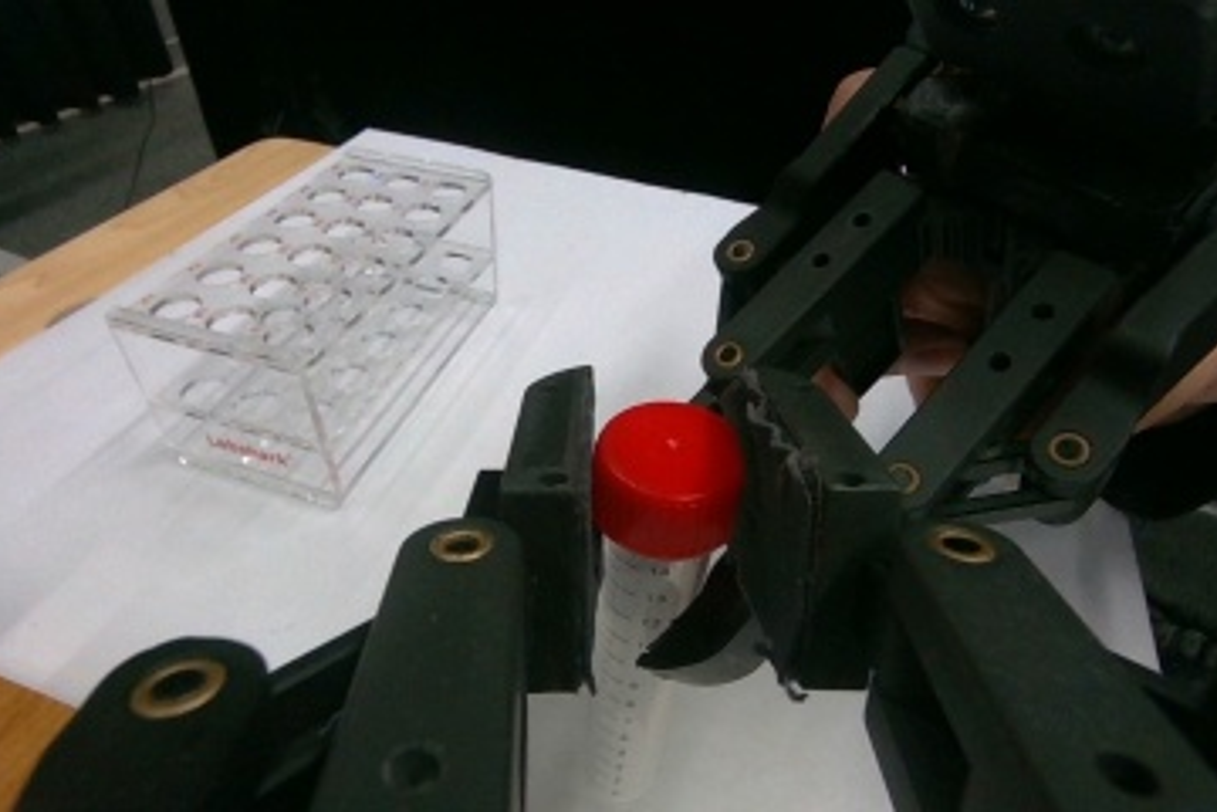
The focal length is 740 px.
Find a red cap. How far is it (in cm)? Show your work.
Location: (671, 451)
Opposite edges: (669, 404), (669, 559)
Span in the image = 559 - 404 = 155 px
Actual span ≈ 2.2 cm
Distance = focal length × actual span / span in the image = 740 × 2.2 / 155 = 10.5 cm
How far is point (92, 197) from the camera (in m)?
1.710
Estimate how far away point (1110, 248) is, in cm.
11.3
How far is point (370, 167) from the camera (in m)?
0.348
